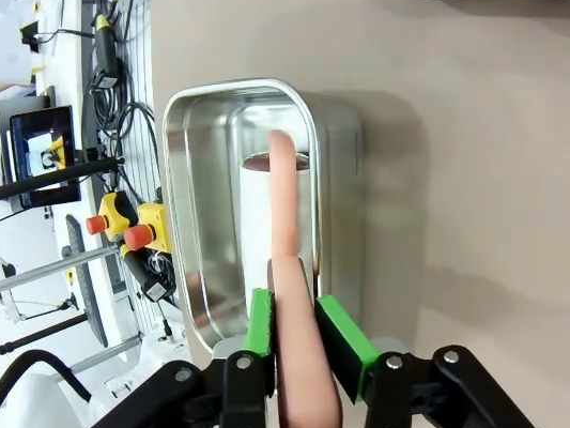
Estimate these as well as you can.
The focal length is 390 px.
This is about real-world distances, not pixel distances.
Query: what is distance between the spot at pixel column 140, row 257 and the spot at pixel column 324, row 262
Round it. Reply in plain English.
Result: ~65 centimetres
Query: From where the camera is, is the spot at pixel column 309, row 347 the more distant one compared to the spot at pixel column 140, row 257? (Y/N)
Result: N
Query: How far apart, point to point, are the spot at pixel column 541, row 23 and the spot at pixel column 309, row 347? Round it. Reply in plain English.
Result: approx 16 centimetres
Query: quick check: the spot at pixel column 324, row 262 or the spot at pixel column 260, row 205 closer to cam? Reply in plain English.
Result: The spot at pixel column 324, row 262 sits closer.
